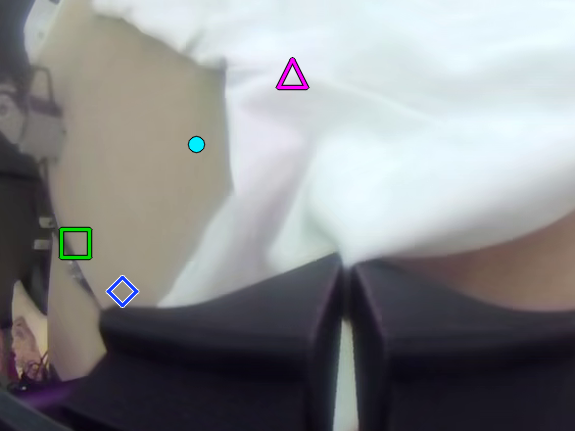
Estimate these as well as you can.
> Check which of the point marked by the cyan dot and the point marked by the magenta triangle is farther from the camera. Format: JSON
{"estimate": "point marked by the cyan dot"}
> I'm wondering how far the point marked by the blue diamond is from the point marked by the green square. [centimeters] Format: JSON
{"estimate_cm": 11.7}
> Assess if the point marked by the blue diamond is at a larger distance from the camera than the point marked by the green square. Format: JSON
{"estimate": false}
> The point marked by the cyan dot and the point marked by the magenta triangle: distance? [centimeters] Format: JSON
{"estimate_cm": 9.9}
